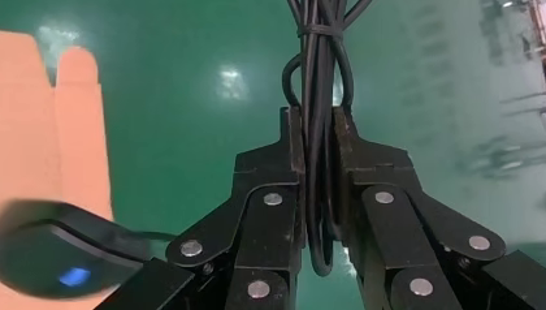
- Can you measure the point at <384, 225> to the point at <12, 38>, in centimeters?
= 48
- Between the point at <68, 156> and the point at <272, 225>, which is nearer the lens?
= point at <272, 225>
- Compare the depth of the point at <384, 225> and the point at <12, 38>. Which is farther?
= point at <12, 38>
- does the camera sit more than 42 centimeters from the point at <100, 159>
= yes
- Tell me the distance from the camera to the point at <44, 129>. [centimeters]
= 52
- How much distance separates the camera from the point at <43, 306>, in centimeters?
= 50
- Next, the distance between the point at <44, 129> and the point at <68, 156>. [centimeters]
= 3
